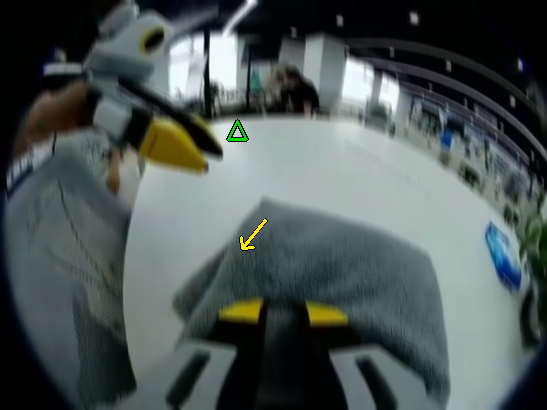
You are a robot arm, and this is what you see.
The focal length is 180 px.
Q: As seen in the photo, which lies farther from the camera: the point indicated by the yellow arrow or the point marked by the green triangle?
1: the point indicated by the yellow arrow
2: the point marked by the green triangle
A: 2
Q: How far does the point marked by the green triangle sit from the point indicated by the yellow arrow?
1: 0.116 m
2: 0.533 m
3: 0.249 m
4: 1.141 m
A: 2
